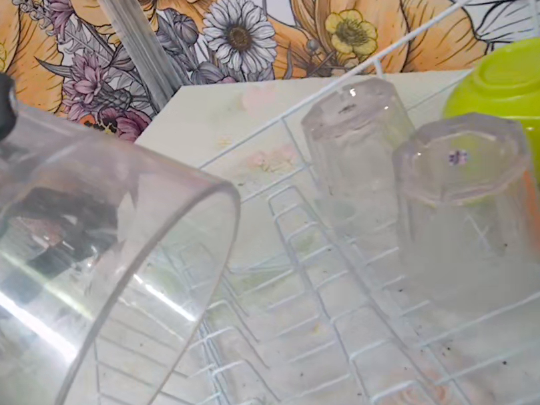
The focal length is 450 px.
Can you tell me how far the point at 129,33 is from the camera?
76.2cm

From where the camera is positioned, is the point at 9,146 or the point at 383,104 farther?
the point at 383,104

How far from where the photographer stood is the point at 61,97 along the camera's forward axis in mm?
688

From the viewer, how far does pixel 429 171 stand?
0.313 meters

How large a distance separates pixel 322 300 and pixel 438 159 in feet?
0.489

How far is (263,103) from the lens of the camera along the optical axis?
2.151 feet

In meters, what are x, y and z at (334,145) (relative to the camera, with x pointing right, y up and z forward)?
(0.041, 0.038, 0.374)

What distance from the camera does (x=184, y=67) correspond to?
810mm

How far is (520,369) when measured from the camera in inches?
13.18

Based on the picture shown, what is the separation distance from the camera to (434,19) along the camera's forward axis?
1.713 feet

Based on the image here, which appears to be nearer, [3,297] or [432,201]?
[3,297]

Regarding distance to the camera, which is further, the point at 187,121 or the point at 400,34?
the point at 187,121

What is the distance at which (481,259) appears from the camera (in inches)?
12.36

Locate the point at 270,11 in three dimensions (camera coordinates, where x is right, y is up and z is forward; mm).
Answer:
(-9, 232, 636)

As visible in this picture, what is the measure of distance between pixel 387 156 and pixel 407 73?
26.7cm

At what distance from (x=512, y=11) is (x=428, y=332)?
12.04 inches

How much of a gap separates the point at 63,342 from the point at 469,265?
0.924 ft

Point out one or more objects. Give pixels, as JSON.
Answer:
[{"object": "clear tumbler", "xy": [50, 285]}]
